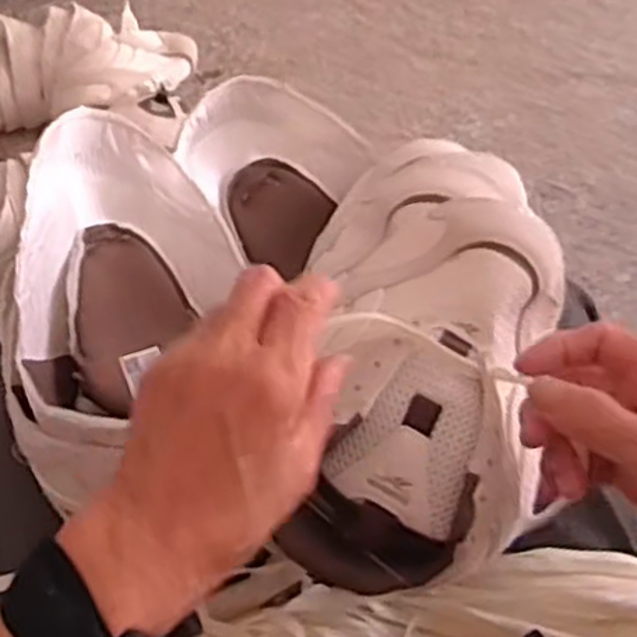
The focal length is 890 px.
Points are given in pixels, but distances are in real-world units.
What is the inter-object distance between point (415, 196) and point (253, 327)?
18.9cm

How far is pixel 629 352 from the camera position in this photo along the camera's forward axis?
1.428ft

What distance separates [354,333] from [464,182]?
117 mm

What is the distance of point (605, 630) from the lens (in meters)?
0.507

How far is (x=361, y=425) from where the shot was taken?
18.02 inches

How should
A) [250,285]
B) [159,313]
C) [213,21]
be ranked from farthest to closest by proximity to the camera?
1. [213,21]
2. [159,313]
3. [250,285]

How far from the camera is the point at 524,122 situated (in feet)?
4.242

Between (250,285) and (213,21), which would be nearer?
(250,285)

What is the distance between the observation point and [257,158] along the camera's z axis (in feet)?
1.913

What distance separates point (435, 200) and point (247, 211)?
0.128 metres

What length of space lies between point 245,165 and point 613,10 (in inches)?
41.27

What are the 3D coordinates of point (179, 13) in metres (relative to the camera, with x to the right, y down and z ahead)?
(-0.217, -0.479, 1.330)

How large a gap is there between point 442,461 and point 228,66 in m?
0.949

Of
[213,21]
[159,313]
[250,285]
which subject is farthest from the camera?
[213,21]

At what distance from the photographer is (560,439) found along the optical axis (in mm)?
435

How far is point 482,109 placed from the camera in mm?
1292

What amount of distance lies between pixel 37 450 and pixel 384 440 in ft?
0.589

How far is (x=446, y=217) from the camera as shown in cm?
49.2

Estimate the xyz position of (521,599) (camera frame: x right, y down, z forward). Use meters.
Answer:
(0.107, 0.150, 0.521)

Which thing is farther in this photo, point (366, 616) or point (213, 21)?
point (213, 21)

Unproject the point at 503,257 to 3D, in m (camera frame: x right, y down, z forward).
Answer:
(0.093, -0.033, 0.476)

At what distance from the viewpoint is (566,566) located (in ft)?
1.765
